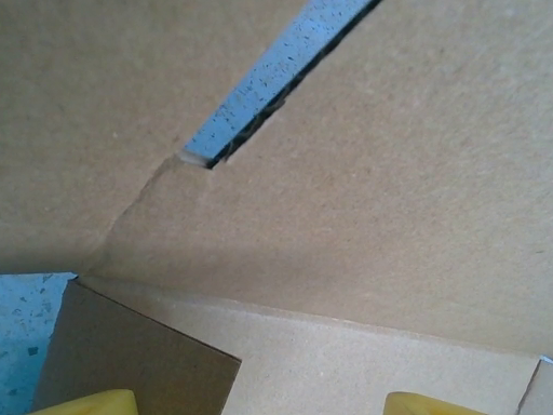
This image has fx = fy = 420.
The side-to-side move that centers the gripper on the cardboard at <106, 346> is 3.4 cm left.
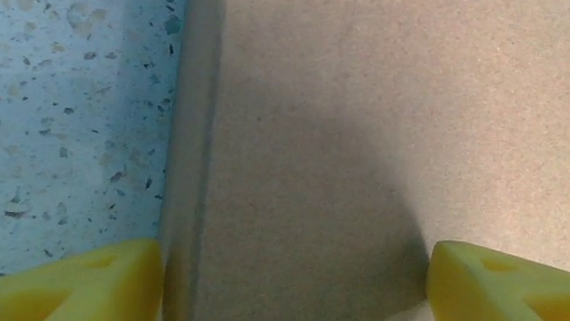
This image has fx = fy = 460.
The side-to-side move that centers the gripper on the brown cardboard at <428, 67> is 2.9 cm right.
